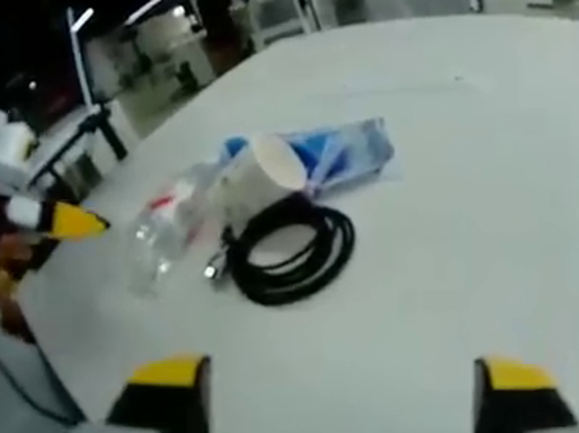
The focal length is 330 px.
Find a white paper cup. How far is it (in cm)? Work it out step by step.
Position in the image: (267, 173)
Endpoints: (238, 152), (271, 204)
Size in pixels = √((271 - 238)² + (204 - 152)²) = 62 px
Physical size ≈ 5.4 cm
Distance from the camera = focal length · physical size / size in pixels = 330 · 5.4 / 62 = 28.7 cm
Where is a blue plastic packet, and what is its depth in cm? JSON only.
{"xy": [347, 154], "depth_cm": 36.0}
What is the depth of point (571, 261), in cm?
20.1
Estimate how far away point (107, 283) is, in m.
0.333
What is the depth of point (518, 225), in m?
0.241
